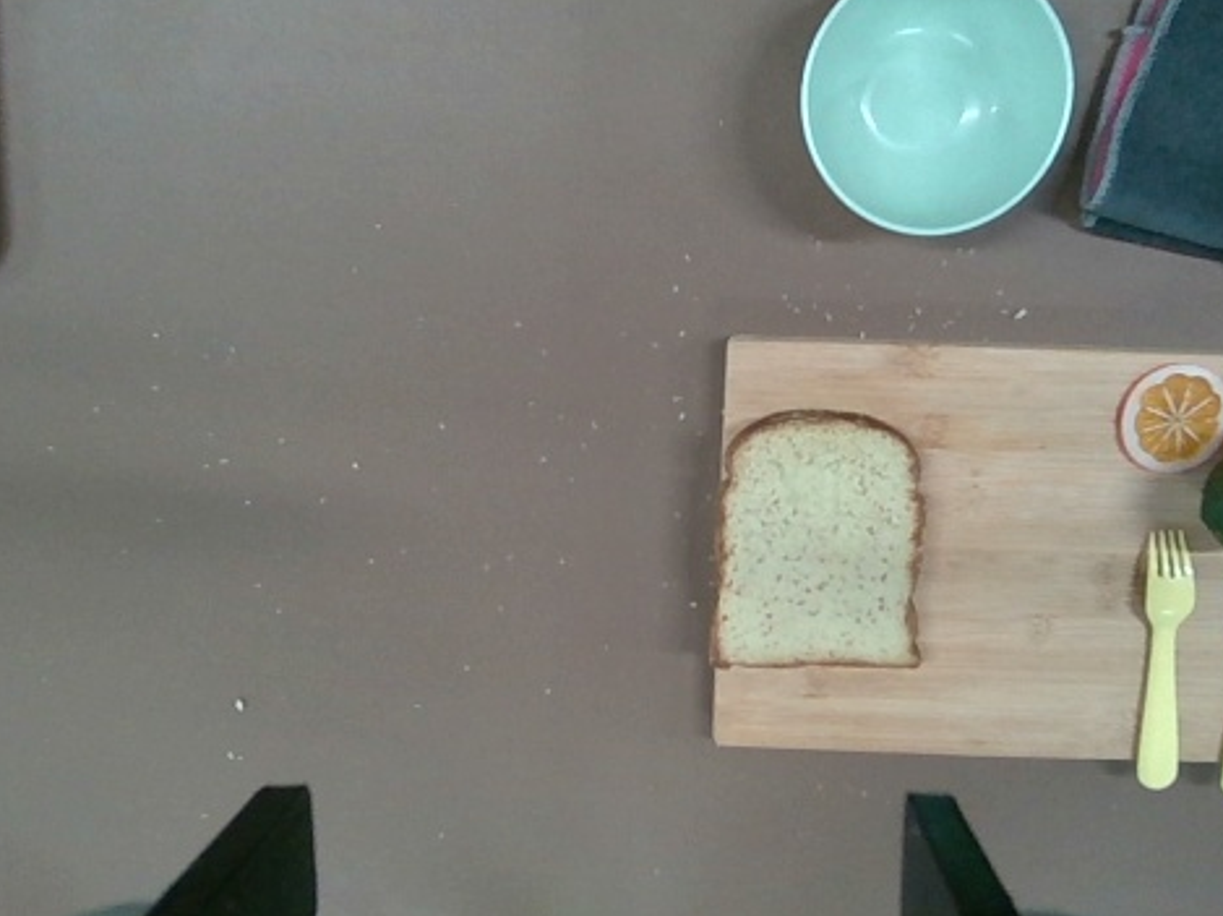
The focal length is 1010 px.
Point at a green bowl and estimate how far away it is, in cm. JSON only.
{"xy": [934, 92], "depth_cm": 48.0}
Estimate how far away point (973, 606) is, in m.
0.55
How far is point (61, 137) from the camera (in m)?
0.51
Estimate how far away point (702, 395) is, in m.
0.54
